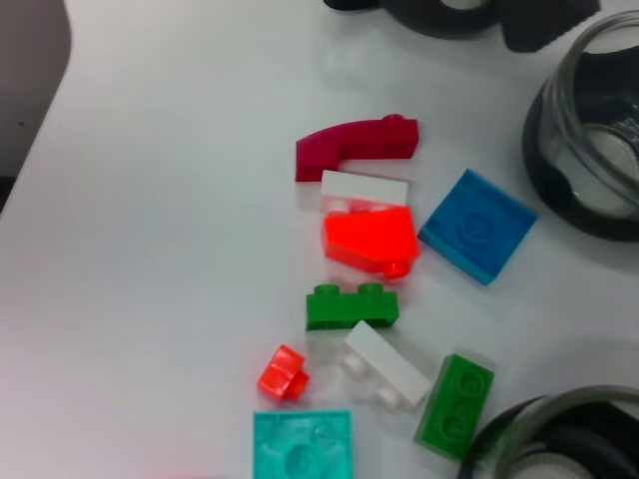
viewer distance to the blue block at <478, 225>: 22cm.
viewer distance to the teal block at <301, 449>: 19cm.
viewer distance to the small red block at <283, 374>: 20cm.
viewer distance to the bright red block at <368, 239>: 21cm.
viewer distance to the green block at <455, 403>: 20cm.
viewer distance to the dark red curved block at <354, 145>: 23cm.
